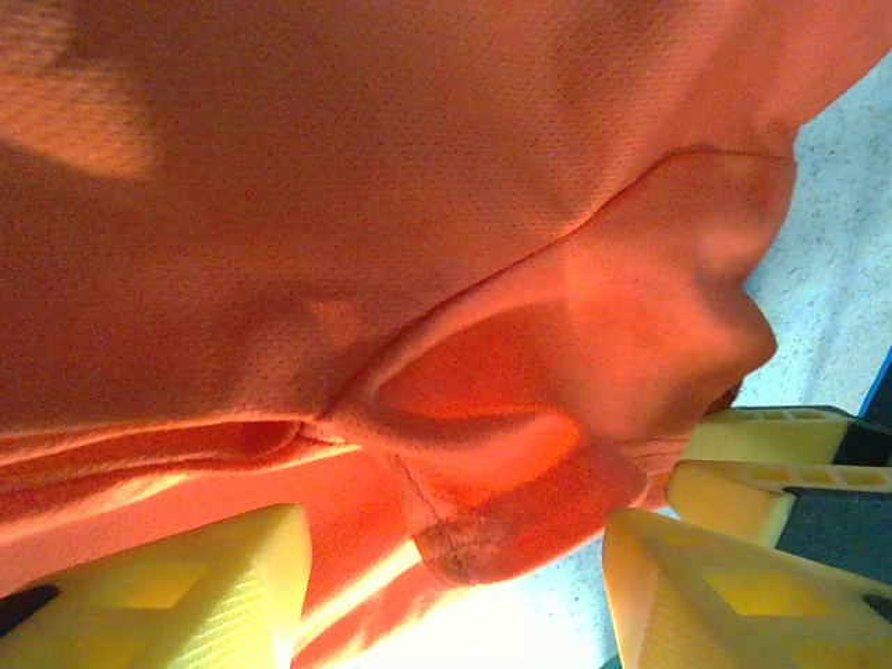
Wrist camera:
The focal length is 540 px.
Q: By how much should the gripper move forward to bring its tips level with the orange cloth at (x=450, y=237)?
(A) 2.0 centimeters
(B) 0.7 centimeters
(C) 1.2 centimeters
(D) 3.4 centimeters
A: D
Q: teleop check: sideways distance from claw to the orange cloth in cm?
A: Left by 0.1 centimeters
Q: In the eye-in-hand camera, how far vertically is the orange cloth from the gripper's approach line?
(A) down by 4.2 centimeters
(B) up by 4.2 centimeters
A: B
